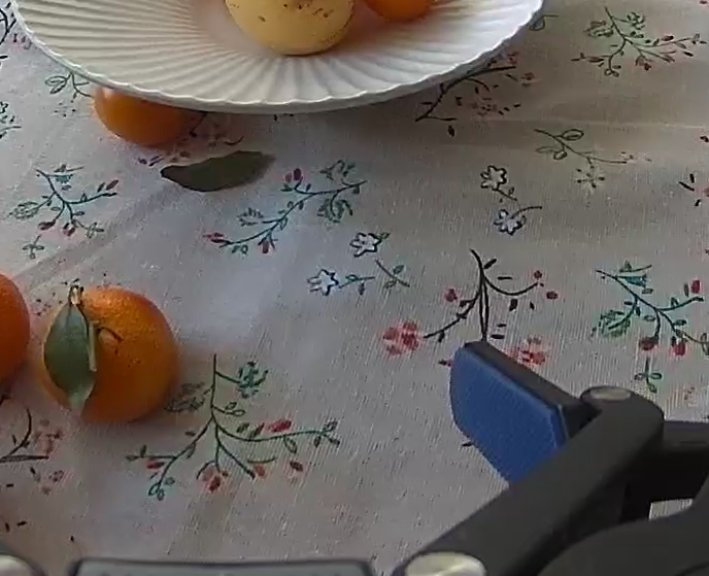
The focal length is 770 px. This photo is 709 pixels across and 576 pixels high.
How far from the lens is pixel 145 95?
21.2 centimetres

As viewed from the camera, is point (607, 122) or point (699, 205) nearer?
point (699, 205)

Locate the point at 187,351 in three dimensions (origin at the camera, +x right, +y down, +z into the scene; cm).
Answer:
(-4.8, 1.9, 22.1)

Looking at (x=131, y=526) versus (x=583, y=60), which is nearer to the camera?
(x=131, y=526)

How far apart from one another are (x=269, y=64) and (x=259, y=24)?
1.5 centimetres

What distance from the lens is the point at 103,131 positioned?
0.909 feet

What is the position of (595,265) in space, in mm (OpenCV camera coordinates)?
(74, -5, 227)

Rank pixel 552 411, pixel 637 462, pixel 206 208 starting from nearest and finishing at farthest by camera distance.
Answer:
pixel 637 462
pixel 552 411
pixel 206 208

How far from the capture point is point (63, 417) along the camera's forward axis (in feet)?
0.692

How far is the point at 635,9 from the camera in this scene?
298 mm

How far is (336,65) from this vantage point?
256 millimetres

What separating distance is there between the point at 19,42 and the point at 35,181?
0.091 meters

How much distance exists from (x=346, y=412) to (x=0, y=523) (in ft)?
0.331

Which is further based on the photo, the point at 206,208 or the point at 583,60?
the point at 583,60

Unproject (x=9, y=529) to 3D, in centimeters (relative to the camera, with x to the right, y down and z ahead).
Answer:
(-9.2, 7.0, 19.1)

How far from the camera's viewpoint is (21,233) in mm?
250

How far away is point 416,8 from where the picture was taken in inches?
10.57

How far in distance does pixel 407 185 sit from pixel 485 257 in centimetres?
3.7

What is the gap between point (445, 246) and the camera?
23.3 centimetres

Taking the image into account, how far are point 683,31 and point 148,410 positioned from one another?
251 mm

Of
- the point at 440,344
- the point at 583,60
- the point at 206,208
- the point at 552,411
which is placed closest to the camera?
the point at 552,411

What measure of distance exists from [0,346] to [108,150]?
3.86 inches

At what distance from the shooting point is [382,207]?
243 mm
